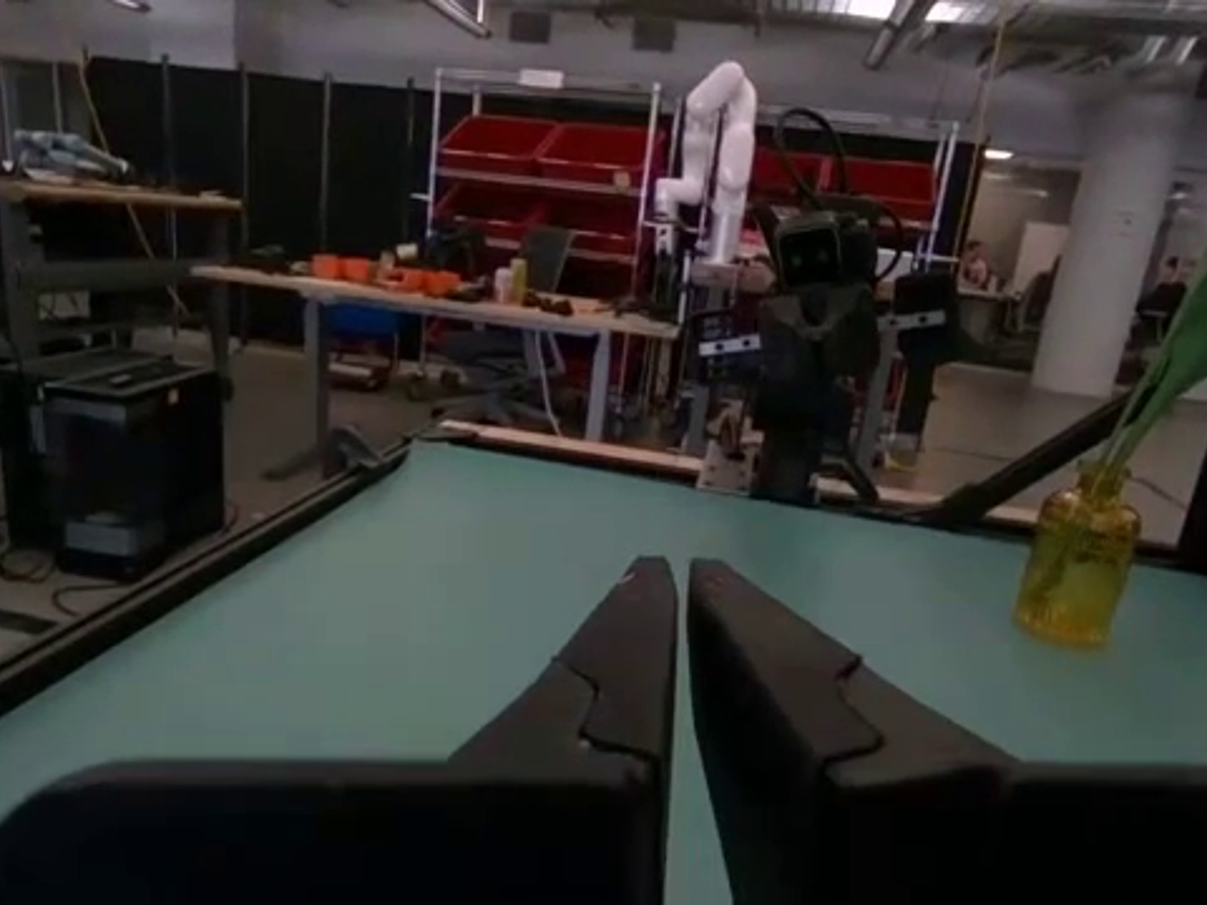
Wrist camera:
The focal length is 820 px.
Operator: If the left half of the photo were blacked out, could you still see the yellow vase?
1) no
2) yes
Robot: 2
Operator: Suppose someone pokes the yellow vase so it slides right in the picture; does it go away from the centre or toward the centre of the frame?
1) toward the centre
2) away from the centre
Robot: 2
